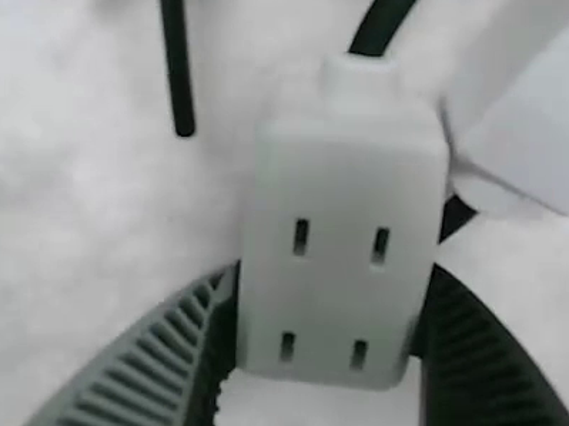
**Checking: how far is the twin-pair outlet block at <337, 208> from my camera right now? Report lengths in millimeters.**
93mm

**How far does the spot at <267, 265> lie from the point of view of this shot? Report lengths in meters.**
0.099m

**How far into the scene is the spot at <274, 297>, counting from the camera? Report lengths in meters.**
0.103m

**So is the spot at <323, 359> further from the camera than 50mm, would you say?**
yep

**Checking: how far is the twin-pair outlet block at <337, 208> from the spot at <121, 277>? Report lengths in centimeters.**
5.6cm

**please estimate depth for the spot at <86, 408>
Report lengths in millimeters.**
88mm

